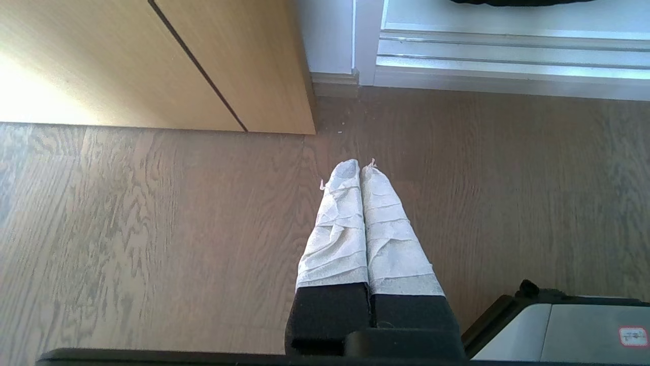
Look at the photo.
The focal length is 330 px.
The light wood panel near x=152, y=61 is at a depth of 48.7cm.
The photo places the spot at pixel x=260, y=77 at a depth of 51.6cm.
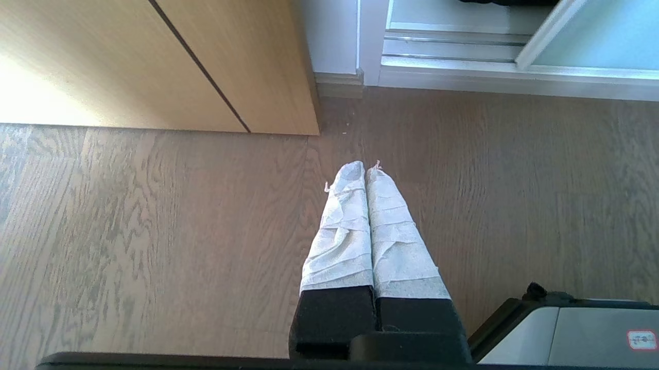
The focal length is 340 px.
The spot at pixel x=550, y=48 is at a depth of 62.6cm.
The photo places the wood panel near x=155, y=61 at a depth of 48.7cm.
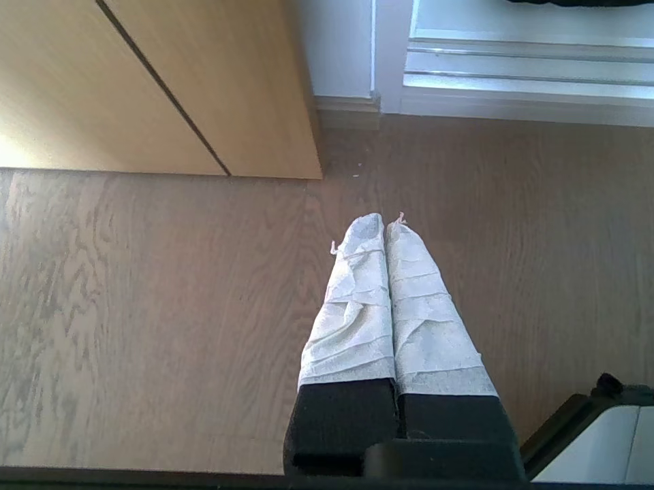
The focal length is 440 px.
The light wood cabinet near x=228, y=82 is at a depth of 48.0cm.
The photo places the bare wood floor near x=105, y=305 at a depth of 72.8cm.
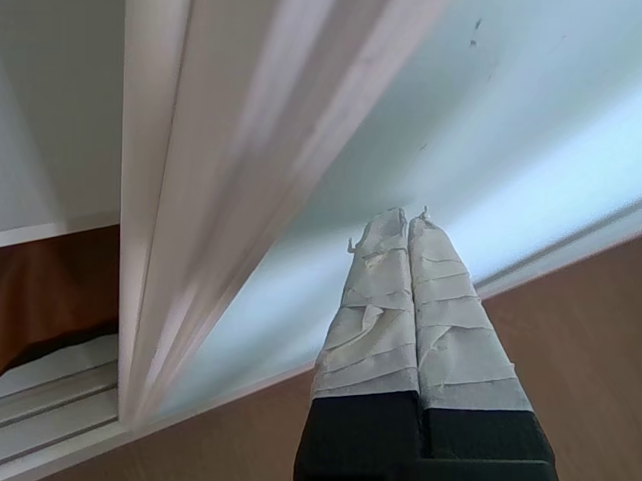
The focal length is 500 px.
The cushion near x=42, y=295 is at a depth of 57.8cm.
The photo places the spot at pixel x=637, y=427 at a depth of 109.1cm.
